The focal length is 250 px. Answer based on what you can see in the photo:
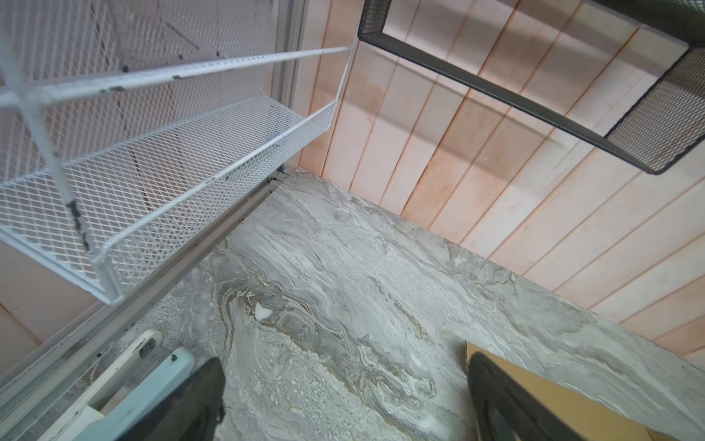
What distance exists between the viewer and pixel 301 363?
27.3 centimetres

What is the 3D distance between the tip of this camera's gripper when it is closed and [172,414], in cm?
5.4

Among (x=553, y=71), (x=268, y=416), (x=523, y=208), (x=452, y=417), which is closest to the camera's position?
(x=268, y=416)

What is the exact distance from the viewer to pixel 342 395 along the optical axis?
0.865 ft

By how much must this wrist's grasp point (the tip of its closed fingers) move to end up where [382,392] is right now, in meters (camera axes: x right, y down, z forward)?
(0.043, 0.122, 0.184)

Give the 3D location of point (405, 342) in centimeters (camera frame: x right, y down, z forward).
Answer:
(7.9, 14.2, 32.7)

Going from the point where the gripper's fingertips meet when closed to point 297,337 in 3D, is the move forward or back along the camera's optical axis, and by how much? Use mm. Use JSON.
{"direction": "forward", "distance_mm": 197}

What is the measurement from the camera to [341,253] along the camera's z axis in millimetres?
399

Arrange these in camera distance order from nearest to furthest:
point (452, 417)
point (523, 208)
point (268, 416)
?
1. point (268, 416)
2. point (452, 417)
3. point (523, 208)

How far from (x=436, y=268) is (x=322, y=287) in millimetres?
220

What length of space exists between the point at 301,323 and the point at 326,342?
37 mm

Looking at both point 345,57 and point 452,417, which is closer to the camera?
point 452,417

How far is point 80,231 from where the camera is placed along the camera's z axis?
0.10 m

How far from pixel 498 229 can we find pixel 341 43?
42.3 centimetres

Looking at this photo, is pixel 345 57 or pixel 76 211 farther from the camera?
pixel 345 57

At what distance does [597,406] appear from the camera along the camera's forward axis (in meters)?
0.35

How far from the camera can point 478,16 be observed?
0.33 metres

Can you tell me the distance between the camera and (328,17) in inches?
15.12

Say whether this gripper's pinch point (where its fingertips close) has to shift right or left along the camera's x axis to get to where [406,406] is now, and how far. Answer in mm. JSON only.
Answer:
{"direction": "right", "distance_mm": 69}

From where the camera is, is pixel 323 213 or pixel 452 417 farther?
pixel 323 213

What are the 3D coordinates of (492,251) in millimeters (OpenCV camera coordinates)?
(304, 47, 509)

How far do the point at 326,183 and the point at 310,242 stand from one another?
0.548ft

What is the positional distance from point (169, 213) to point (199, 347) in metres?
0.16

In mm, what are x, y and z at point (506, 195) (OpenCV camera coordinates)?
(292, -54, 447)

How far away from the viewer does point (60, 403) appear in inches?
7.91

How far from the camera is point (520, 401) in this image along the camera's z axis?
68 mm

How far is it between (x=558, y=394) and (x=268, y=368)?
0.40 meters
